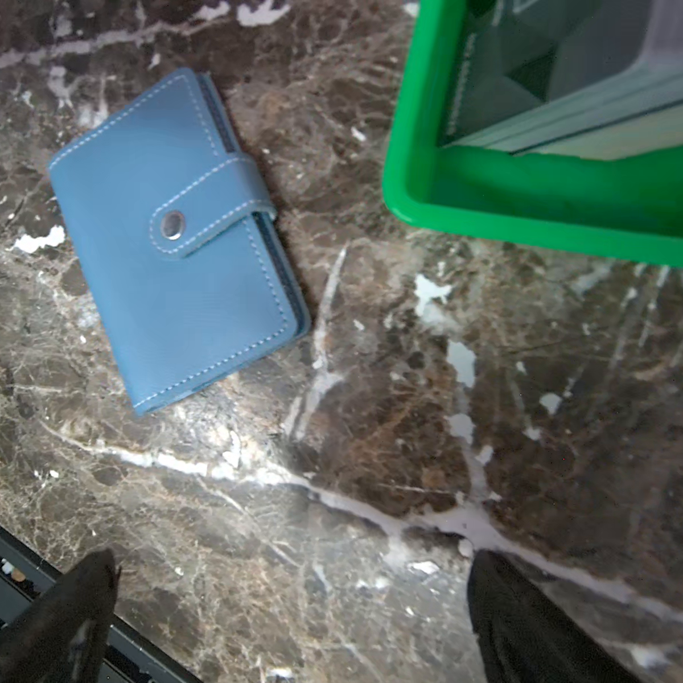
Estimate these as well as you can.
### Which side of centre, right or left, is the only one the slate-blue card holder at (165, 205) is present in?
Left

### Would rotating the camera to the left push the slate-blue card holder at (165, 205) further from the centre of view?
No

